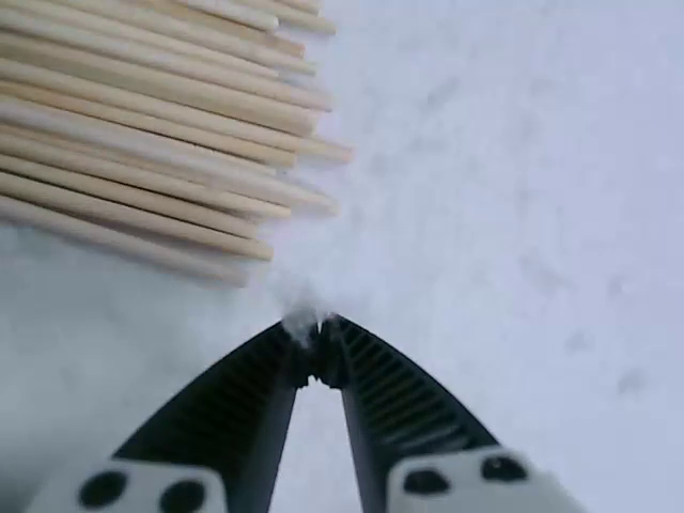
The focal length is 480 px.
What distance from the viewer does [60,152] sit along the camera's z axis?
147 millimetres

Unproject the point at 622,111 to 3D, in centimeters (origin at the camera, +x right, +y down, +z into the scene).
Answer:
(11.8, -5.6, 20.0)

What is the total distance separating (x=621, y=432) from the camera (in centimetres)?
19.8

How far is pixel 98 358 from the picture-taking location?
0.507ft

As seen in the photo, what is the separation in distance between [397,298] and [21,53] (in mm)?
142

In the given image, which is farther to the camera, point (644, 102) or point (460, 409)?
point (644, 102)

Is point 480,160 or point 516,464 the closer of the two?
point 516,464

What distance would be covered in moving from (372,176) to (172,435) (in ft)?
0.374

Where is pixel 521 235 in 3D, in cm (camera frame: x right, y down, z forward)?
(7.1, -0.5, 18.7)

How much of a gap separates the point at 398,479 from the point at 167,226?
11.2 centimetres

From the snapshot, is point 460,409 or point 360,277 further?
point 360,277

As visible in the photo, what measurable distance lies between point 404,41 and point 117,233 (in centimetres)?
12.0

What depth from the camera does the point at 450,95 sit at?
7.15 inches

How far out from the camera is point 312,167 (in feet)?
0.552

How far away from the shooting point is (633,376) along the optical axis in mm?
200

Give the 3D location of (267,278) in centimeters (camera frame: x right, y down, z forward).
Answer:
(-2.3, 1.0, 16.5)

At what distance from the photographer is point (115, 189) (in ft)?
0.500

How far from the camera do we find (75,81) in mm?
149

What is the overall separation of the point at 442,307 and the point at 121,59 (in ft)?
0.446

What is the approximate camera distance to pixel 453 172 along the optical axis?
181 millimetres

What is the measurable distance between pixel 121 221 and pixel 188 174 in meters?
0.026
